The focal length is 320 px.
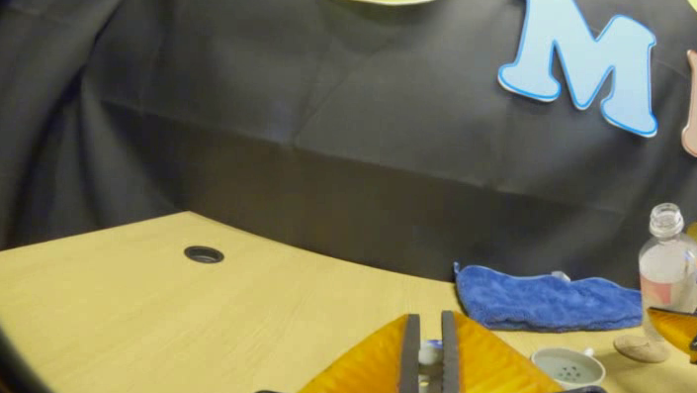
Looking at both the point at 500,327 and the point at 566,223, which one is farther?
the point at 566,223

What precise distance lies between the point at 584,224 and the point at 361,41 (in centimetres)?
54.9

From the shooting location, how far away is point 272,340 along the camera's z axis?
0.827 ft

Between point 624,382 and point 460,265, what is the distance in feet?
1.16

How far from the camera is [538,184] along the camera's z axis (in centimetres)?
46.2

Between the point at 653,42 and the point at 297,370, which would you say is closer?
the point at 297,370

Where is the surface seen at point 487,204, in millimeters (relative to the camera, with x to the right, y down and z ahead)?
(226, 17, 479)

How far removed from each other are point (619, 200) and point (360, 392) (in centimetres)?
63.3

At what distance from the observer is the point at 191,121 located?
1.663ft

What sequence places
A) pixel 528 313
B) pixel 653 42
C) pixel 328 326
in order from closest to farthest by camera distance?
pixel 328 326
pixel 528 313
pixel 653 42

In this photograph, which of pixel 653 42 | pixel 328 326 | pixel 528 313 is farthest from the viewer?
pixel 653 42

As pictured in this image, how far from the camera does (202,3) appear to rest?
472 mm

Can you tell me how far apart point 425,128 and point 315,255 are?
0.30m

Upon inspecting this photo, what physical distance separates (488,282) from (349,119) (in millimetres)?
361

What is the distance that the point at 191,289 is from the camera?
30.2cm

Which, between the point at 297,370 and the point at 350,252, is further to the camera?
the point at 350,252

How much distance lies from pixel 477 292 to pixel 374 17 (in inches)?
20.66

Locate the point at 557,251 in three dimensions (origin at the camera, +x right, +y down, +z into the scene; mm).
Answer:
(373, 124, 478)

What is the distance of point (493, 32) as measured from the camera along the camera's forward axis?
440mm

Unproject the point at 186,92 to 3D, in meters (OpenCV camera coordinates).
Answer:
(-0.311, -0.202, 0.500)

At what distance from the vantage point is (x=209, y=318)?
10.16 inches

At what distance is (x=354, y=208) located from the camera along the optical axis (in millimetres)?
509

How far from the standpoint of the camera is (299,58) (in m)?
0.47
